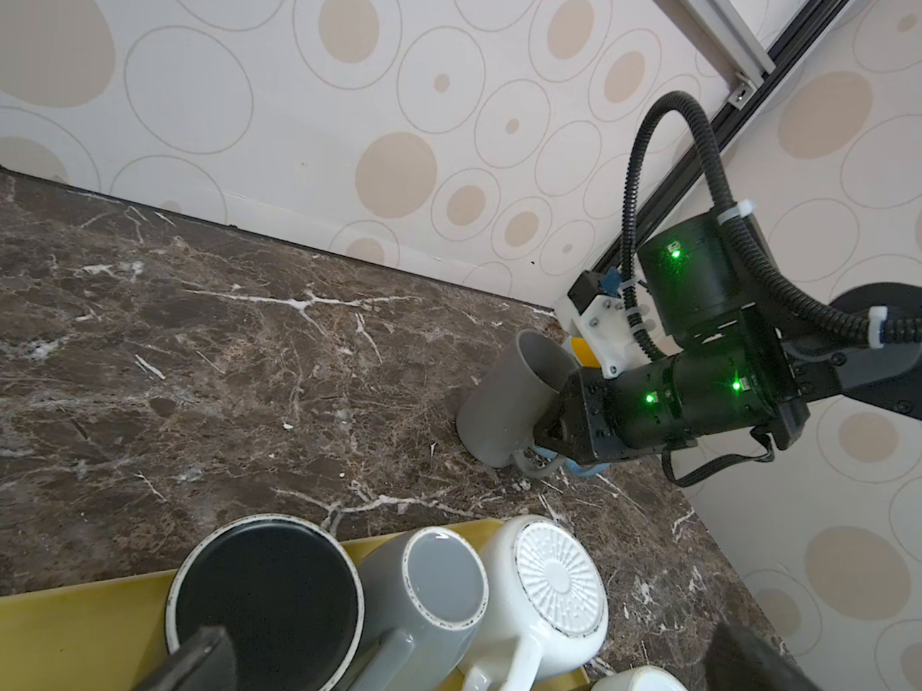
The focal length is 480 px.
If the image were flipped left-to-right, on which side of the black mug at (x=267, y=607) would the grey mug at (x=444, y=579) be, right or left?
left

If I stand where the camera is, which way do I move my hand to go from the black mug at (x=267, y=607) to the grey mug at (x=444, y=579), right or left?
right

